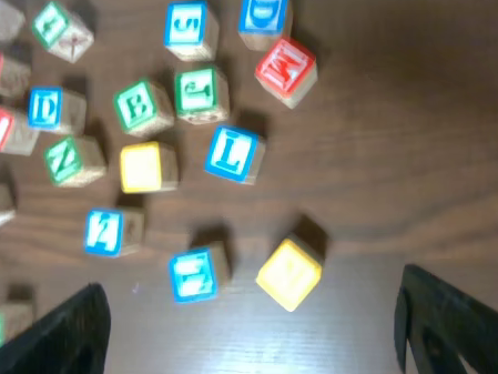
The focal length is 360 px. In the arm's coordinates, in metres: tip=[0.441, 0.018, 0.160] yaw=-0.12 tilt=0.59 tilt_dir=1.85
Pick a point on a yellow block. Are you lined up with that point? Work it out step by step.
Yellow block: at (291, 272)
Going straight down, the gripper lands at: (297, 252)
Gap right in the image ≈ -0.004 m
Gap up in the image ≈ -0.013 m
Image right, in the arm's axes = (cos(yaw), sin(yaw)) = (cos(-0.12), sin(-0.12)) = (0.993, -0.120)
Image up, in the arm's axes = (-sin(yaw), cos(yaw)) = (0.120, 0.993)
Move = gap right × image right + gap up × image up = -0.004 × (0.993, -0.120) + (-0.013) × (0.120, 0.993) = (-0.006, -0.012) m
Target = tip + move = (0.441, 0.018) + (-0.006, -0.012) = (0.435, 0.006) m
Distance to move = √((-0.006)² + (-0.012)²) = 0.013 m
Lined up (within 0.02 m)? 0.013 < 0.02, so yes
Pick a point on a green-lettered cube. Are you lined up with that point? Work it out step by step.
Green-lettered cube: at (202, 84)
Going straight down, the gripper lands at: (297, 252)
Gap right in the image ≈ -0.063 m
Gap up in the image ≈ 0.112 m
Image right, in the arm's axes = (cos(yaw), sin(yaw)) = (cos(-0.12), sin(-0.12)) = (0.993, -0.120)
Image up, in the arm's axes = (-sin(yaw), cos(yaw)) = (0.120, 0.993)
Move = gap right × image right + gap up × image up = -0.063 × (0.993, -0.120) + 0.112 × (0.120, 0.993) = (-0.049, 0.119) m
Target = tip + move = (0.441, 0.018) + (-0.049, 0.119) = (0.392, 0.137) m
Distance to move = √((-0.049)² + 0.119²) = 0.129 m
Lined up (within 0.02 m)? 0.129 ≥ 0.02, so no
